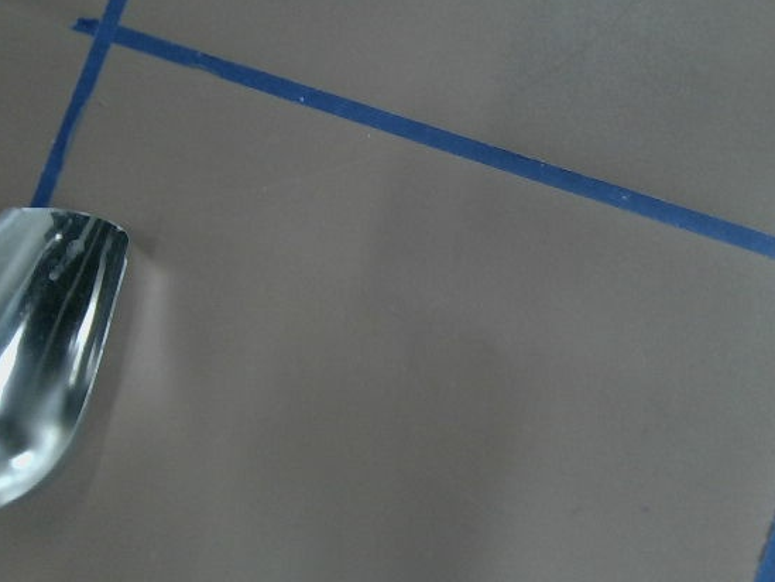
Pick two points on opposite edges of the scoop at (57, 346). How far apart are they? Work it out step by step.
Physical size ≈ 12.6 cm
Edge pixels: (57, 209), (57, 464)
Size in the image = 464 - 209 = 255 px
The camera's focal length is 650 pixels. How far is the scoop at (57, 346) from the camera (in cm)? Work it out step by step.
Depth = focal length × physical size / size in the image = 650 × 12.6 / 255 = 32.1 cm
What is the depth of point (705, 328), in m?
0.314
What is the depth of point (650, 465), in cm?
31.2
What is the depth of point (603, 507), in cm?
31.2
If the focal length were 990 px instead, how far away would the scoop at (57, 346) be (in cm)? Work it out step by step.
Depth = focal length × physical size / size in the image = 990 × 12.6 / 255 = 48.9 cm
